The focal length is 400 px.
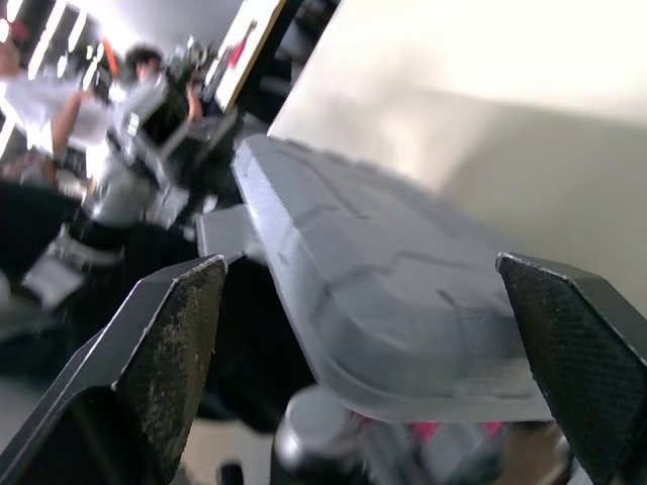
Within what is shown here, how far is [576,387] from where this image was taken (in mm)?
71

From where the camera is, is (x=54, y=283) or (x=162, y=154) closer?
(x=162, y=154)

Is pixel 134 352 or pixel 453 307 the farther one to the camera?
pixel 453 307

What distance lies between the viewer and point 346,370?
0.084 meters

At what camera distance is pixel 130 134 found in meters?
0.320

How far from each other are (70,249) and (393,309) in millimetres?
415

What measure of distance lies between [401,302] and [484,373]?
24mm

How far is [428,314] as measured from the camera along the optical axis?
8.9cm

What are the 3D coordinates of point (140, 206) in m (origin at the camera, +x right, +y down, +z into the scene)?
(-0.187, -0.038, 0.396)

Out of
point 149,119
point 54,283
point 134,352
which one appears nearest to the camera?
point 134,352

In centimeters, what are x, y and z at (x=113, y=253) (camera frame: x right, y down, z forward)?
(-22.6, 1.0, 41.8)

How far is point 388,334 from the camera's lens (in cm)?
8.2

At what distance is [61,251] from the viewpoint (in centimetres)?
39.8

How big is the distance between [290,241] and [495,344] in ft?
0.196

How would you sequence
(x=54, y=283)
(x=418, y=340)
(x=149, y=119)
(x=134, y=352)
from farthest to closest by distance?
1. (x=54, y=283)
2. (x=149, y=119)
3. (x=418, y=340)
4. (x=134, y=352)

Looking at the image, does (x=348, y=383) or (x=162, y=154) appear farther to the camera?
(x=162, y=154)

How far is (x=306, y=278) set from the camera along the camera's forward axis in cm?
9.8

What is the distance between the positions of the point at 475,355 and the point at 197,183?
0.323 meters

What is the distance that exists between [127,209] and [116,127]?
95 millimetres

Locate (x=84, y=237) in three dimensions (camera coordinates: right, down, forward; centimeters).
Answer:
(-24.8, -0.6, 40.2)

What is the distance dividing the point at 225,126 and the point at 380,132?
0.142m

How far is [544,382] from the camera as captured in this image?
80 mm

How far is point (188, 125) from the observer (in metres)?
0.343
